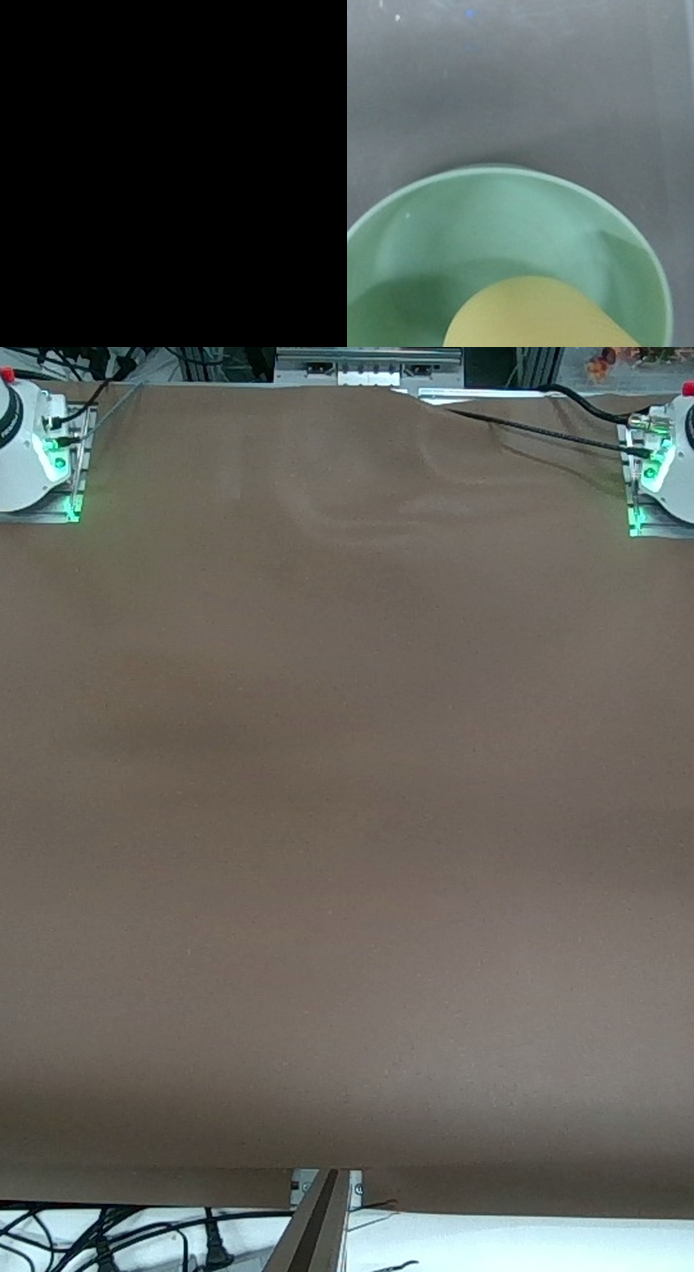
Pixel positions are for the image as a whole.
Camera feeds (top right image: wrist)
How far into the scene is the bowl at pixel (x=466, y=246), counting from the camera?
A: 0.22 metres
B: 0.39 metres
C: 0.13 metres
D: 0.07 metres
Answer:
A
dist the bowl at pixel (x=466, y=246) to pixel (x=534, y=153)?
A: 0.02 metres
B: 0.05 metres
C: 0.01 metres
Answer:
B
Depth of pixel (x=682, y=65) from the viewer?
A: 0.21 metres
B: 0.09 metres
C: 0.06 metres
D: 0.14 metres
Answer:
A
Not the pixel distance, the real one: how far is pixel (x=663, y=54) from pixel (x=487, y=277)?
A: 0.06 metres
B: 0.37 metres
C: 0.11 metres
D: 0.20 metres
Answer:
C
Report the depth value at pixel (x=534, y=153).
A: 0.10 metres
B: 0.47 metres
C: 0.22 metres
Answer:
C
